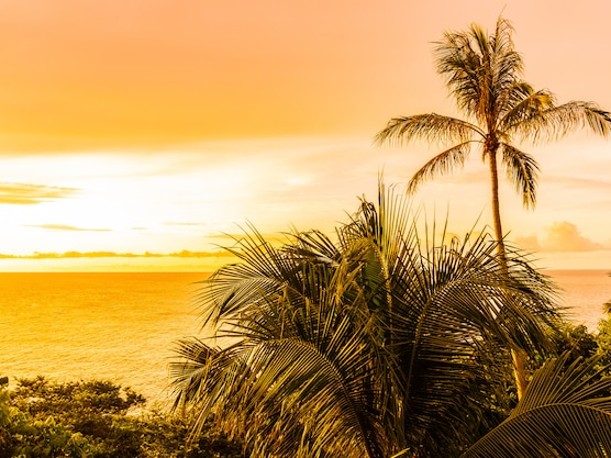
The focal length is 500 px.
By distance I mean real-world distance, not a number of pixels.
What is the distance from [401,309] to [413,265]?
0.50 metres

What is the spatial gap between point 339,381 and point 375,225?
2.22 m

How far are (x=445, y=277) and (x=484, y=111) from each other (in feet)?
35.2

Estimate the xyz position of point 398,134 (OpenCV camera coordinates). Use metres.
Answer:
(2.85, -2.89, 15.24)

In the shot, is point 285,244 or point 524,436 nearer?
point 524,436

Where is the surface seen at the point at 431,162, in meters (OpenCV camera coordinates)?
(3.82, -2.03, 15.11)

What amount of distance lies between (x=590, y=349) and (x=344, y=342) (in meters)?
17.5

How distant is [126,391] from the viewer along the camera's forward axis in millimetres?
21649

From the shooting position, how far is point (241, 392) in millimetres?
4573

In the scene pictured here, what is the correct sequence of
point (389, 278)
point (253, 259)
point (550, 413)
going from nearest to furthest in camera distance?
point (550, 413) < point (389, 278) < point (253, 259)

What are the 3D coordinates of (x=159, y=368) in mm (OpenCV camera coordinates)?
(-14616, 14025, 49714)

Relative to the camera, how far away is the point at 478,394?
5485 millimetres

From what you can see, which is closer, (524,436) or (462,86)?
(524,436)

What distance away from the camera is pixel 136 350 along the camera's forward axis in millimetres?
60941

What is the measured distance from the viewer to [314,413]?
482cm

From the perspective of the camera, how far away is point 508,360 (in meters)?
5.54

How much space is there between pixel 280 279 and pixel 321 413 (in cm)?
181

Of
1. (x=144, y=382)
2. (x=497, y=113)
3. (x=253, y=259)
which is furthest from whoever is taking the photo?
(x=144, y=382)

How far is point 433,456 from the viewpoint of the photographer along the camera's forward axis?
17.3 feet

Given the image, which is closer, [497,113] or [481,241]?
[481,241]

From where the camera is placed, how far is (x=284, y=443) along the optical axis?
5.77m

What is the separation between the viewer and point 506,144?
47.2ft

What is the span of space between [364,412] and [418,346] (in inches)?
34.4
